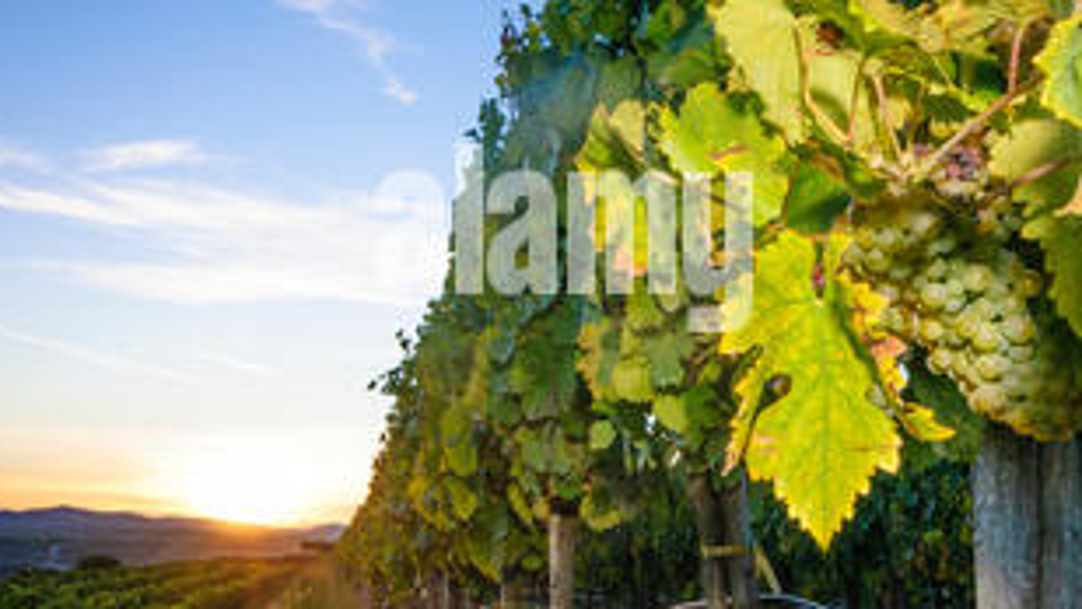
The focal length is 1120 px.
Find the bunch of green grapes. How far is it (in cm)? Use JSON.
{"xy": [971, 309], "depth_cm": 54.5}
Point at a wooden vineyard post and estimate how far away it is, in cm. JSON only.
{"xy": [1076, 596], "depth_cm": 59.4}
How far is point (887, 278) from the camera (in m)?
0.552
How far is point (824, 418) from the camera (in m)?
0.512
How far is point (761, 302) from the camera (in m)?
0.522
